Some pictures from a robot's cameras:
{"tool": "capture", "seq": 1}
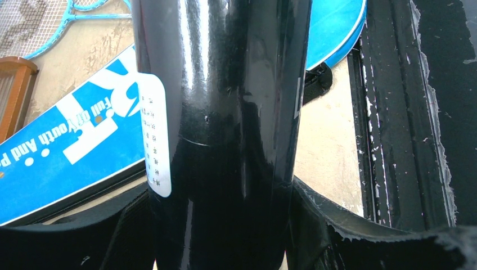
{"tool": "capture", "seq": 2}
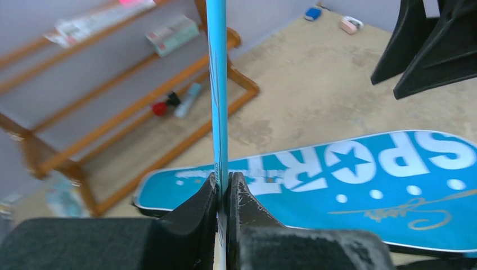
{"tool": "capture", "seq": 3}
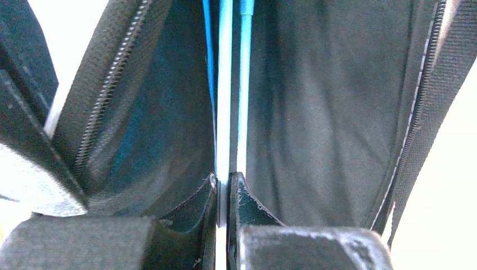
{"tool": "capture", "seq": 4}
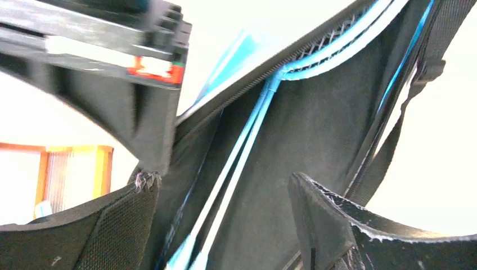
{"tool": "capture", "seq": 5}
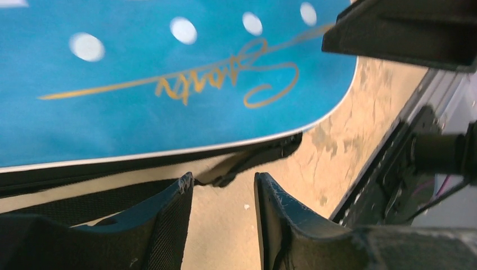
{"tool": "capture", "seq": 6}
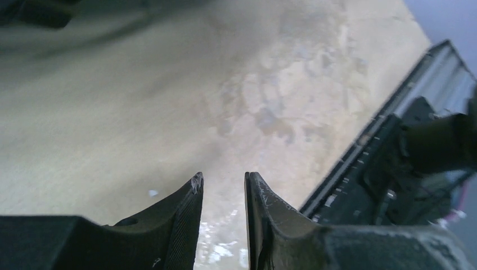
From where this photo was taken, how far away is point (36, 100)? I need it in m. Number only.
0.161
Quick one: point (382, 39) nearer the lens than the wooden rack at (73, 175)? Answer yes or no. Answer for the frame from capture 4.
yes
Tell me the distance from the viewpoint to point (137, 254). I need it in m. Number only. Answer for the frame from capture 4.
0.119
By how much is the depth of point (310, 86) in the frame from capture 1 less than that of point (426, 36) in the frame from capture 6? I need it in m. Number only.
0.172
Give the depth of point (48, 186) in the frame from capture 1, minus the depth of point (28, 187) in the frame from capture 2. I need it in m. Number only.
-0.291
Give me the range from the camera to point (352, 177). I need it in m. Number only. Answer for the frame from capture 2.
0.464
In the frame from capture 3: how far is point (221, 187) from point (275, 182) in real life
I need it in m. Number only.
0.117
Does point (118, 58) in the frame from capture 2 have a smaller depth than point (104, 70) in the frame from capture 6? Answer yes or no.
no
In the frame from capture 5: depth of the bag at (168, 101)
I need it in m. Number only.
0.167
